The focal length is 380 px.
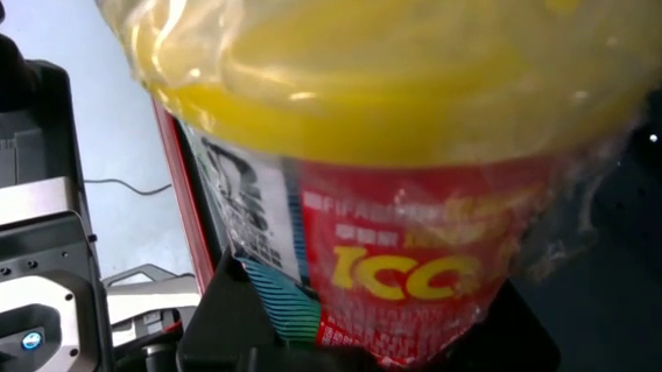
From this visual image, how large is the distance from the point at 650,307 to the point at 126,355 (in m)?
1.02

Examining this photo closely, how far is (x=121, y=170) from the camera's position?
3.832 ft

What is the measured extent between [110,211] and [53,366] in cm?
86.6

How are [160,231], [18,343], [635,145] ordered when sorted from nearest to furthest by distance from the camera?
[635,145] < [18,343] < [160,231]

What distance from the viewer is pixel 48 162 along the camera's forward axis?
43.4cm

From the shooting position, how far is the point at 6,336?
0.37 meters

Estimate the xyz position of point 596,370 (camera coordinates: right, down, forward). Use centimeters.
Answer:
(17.4, 12.1, 25.8)

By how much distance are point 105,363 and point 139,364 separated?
64.4 centimetres

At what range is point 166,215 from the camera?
3.646 ft

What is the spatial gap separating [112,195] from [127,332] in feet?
1.40

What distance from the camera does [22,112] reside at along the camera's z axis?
17.77 inches

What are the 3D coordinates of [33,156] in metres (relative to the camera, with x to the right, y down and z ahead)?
(-0.355, -0.035, 0.433)

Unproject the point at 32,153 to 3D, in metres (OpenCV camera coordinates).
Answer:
(-0.358, -0.039, 0.434)

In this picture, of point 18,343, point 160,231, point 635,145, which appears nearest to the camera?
point 635,145

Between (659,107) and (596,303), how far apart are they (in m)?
0.14

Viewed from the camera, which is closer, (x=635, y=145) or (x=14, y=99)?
(x=635, y=145)

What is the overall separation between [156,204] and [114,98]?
0.45m

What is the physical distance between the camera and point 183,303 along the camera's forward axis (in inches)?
39.93

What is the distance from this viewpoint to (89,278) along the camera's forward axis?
408mm

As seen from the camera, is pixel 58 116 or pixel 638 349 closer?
pixel 638 349

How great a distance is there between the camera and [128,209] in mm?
1118

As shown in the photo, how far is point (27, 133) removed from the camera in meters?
0.44

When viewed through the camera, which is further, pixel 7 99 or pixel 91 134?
pixel 91 134
